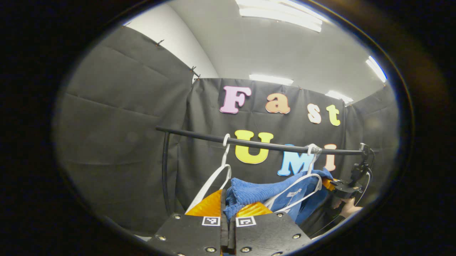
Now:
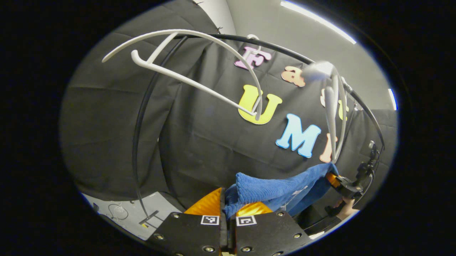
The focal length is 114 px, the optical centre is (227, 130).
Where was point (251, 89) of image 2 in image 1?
[242, 133]
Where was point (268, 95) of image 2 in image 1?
[259, 134]
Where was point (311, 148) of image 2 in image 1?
[312, 166]
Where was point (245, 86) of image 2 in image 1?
[237, 132]
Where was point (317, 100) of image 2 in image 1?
[306, 118]
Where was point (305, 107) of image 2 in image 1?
[296, 131]
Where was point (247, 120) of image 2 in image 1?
[247, 163]
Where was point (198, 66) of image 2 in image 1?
[187, 122]
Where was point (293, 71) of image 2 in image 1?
[276, 98]
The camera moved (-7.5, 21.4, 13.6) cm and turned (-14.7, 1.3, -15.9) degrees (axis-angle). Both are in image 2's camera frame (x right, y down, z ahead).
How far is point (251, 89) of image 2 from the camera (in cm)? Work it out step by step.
In image 1: (242, 133)
Lens distortion: too large to triangulate
Depth by eye ≈ 96.3 cm
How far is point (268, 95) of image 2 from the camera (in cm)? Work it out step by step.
In image 1: (259, 134)
Lens distortion: too large to triangulate
Depth by eye ≈ 95.3 cm
